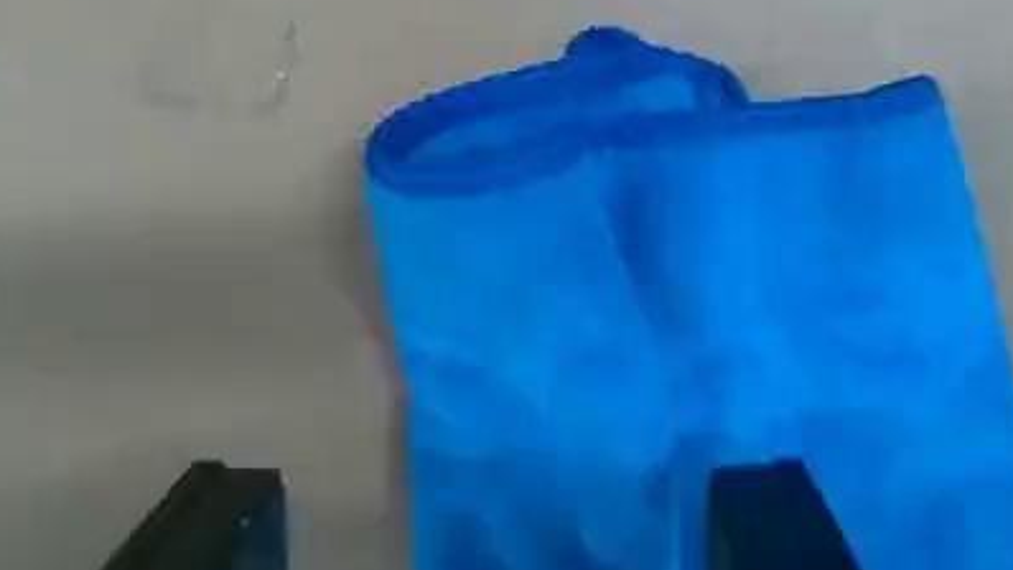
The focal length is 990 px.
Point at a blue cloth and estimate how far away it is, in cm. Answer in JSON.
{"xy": [711, 393], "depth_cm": 17.7}
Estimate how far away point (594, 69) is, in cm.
18.4
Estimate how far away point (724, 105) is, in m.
0.180
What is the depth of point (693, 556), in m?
0.176
